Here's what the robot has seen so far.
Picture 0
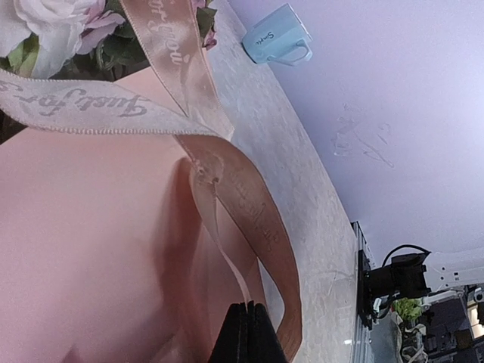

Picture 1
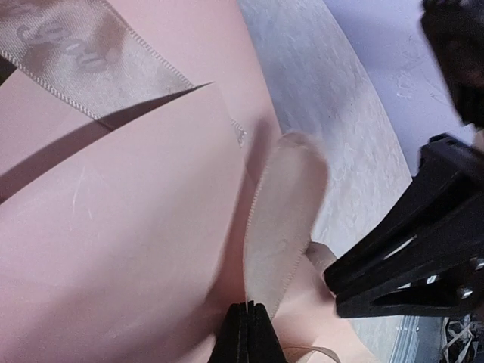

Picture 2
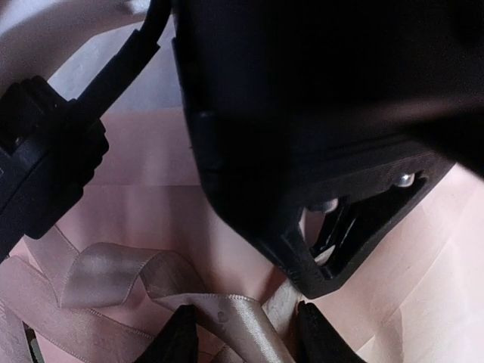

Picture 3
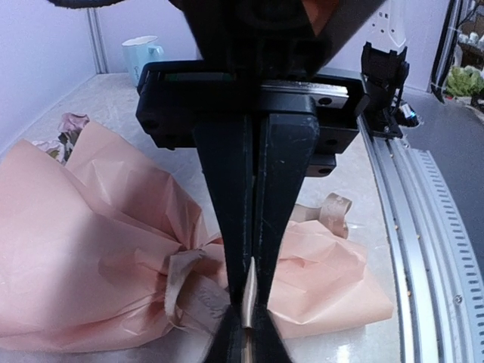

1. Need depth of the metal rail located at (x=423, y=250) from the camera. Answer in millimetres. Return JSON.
{"answer_mm": 258}
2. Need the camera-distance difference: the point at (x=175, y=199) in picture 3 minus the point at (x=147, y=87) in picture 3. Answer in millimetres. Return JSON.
{"answer_mm": 126}
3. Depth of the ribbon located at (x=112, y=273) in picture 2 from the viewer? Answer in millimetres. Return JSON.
{"answer_mm": 116}
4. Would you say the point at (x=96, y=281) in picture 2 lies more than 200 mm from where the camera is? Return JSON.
{"answer": false}
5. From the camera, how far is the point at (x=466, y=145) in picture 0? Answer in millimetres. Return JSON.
{"answer_mm": 499}
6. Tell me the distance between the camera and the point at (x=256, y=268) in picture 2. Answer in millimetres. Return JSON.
{"answer_mm": 118}
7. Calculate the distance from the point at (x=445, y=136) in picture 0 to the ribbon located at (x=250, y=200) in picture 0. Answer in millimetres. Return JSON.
{"answer_mm": 618}
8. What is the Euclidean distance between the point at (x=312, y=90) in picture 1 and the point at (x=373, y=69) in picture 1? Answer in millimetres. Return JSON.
{"answer_mm": 333}
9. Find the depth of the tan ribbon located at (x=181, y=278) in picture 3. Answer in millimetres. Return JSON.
{"answer_mm": 146}
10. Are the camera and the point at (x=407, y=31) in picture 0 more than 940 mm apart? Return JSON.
{"answer": false}
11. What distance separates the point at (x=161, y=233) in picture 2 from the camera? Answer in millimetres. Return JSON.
{"answer_mm": 126}
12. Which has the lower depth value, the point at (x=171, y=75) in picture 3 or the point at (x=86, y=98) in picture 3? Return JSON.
{"answer": "point at (x=171, y=75) in picture 3"}
